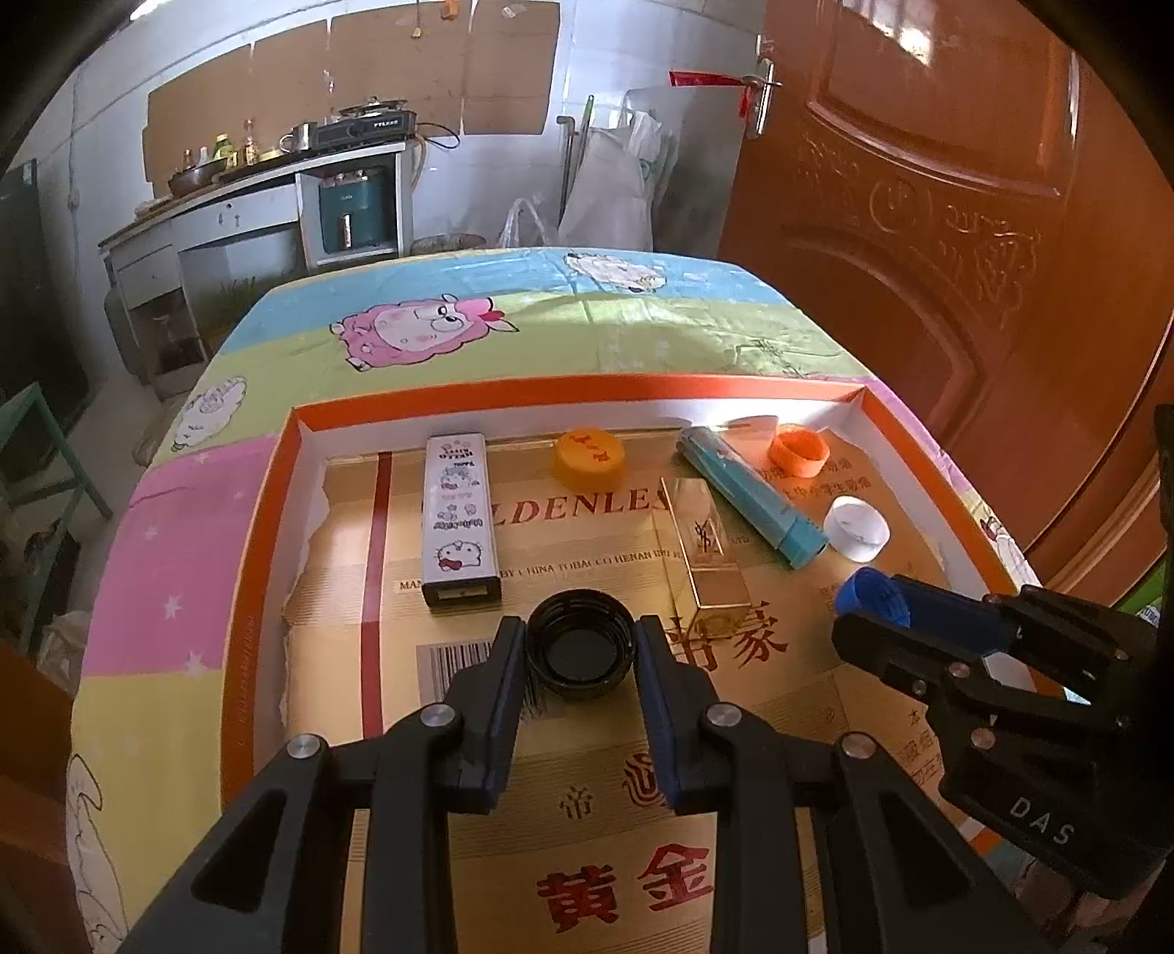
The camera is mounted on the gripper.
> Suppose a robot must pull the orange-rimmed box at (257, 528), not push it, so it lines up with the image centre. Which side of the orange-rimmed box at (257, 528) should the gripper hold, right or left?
right
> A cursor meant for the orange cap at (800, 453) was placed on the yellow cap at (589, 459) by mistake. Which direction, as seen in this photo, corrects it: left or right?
right
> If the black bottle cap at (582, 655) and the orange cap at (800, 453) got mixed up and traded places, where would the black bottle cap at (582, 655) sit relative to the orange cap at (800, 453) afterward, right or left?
right
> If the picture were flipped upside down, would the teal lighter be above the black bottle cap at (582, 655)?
no
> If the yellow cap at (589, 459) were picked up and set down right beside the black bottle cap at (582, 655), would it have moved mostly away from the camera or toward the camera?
toward the camera
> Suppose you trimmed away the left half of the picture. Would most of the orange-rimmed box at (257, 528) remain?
no
